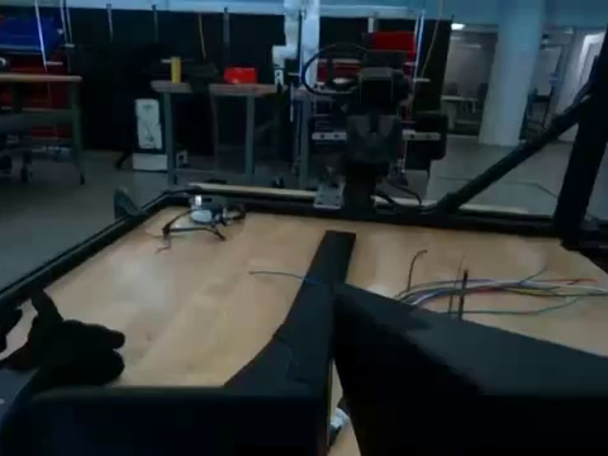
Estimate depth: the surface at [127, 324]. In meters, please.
The camera is separated from the surface at [127, 324] by 0.41 meters.
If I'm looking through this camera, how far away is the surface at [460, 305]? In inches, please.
The estimated depth of the surface at [460, 305] from the camera is 19 inches.
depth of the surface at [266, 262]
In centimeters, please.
In this image, the depth of the surface at [266, 262] is roughly 56 centimeters.
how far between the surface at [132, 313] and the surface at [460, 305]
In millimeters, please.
A straight line from the surface at [132, 313] to the surface at [460, 305] would be 365 millimeters long.
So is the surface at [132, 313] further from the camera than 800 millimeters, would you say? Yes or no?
No.
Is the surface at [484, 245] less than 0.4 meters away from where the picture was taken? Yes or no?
No.
